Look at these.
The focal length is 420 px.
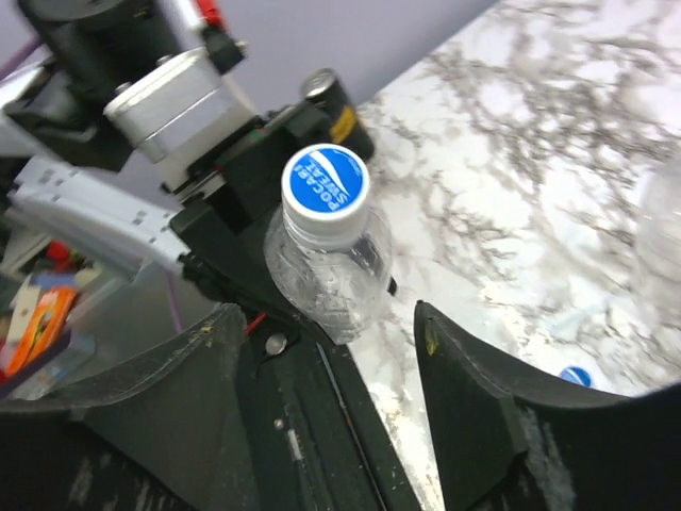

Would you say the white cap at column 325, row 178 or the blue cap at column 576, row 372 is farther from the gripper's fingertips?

blue cap

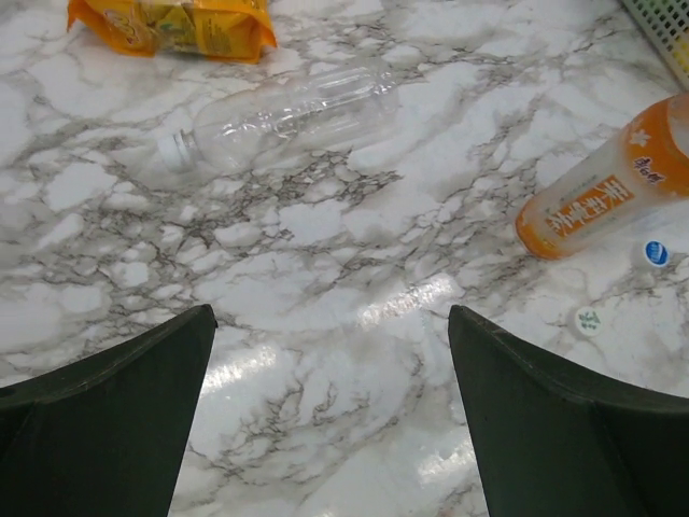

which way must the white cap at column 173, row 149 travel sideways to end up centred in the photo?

right

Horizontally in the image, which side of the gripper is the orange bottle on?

right

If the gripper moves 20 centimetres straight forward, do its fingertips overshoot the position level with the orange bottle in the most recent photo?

Yes.

